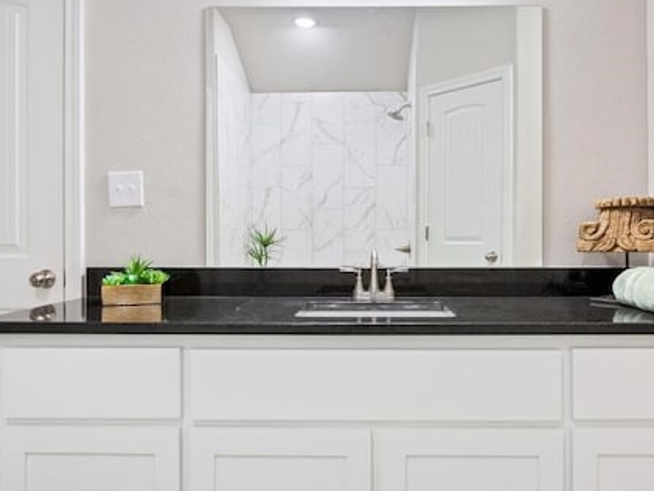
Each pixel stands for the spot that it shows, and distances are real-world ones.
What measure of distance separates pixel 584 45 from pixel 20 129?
1.78m

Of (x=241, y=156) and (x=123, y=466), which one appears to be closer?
(x=123, y=466)

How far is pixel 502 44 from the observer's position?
196 cm

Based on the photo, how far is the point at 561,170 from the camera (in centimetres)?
196

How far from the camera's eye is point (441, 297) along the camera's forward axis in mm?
1986

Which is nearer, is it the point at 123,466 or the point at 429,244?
the point at 123,466

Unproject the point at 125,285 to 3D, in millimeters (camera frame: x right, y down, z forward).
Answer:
(-560, 110, 1843)

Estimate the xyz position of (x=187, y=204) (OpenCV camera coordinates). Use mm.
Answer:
(-439, -131, 2069)

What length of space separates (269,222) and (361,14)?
71 centimetres

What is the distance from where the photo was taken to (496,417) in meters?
1.40

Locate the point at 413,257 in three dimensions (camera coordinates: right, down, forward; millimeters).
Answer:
(275, 36, 2001)

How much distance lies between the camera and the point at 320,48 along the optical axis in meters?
2.01

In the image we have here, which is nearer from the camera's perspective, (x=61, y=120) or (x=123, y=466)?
(x=123, y=466)

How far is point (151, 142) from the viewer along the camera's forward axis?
207 cm

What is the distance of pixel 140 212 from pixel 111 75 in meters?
0.44

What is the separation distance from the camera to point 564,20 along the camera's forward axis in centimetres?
195

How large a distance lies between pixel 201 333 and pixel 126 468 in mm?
349

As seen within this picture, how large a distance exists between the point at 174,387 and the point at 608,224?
1263 millimetres

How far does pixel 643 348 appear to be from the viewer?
54.0 inches

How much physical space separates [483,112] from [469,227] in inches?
14.2

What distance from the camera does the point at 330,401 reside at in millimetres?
1430
